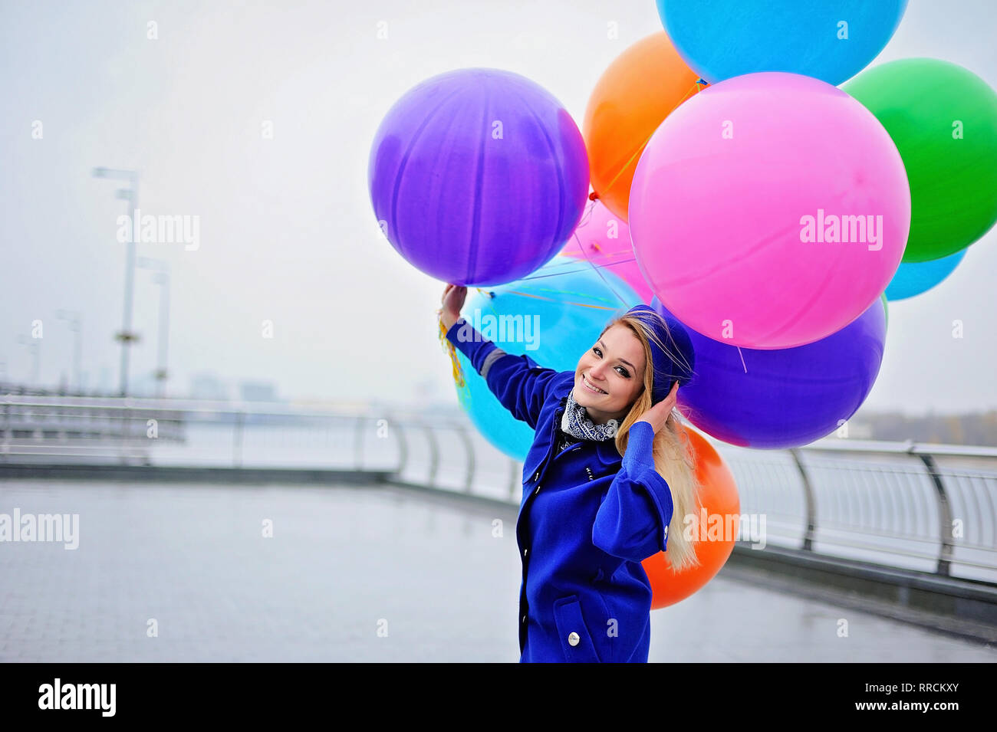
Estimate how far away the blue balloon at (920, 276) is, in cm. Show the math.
Edge pixels: (886, 299), (964, 250)
Real span ≈ 36.0 cm
Apparent span = √((964 - 886)² + (299 - 250)²) = 92 px
Focal length ≈ 830 px
Distance = focal length · real span / apparent span = 830 · 36.0 / 92 = 324.8 cm
